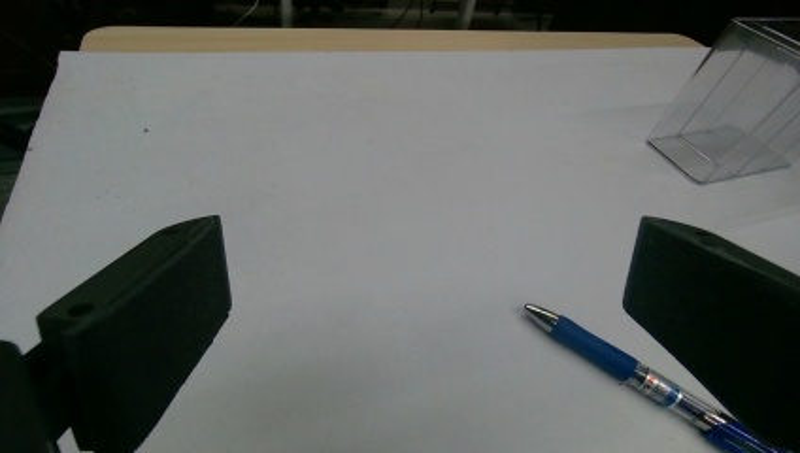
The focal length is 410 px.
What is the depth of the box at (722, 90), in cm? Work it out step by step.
Actual size ≈ 10.9 cm
Edge pixels: (722, 36), (722, 180)
Size in the image = 180 - 36 = 144 px
Depth = focal length * actual size / size in the image = 410 * 10.9 / 144 = 31.0 cm
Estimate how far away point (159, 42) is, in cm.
37.0
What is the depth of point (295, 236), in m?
0.221
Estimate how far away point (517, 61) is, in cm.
42.3
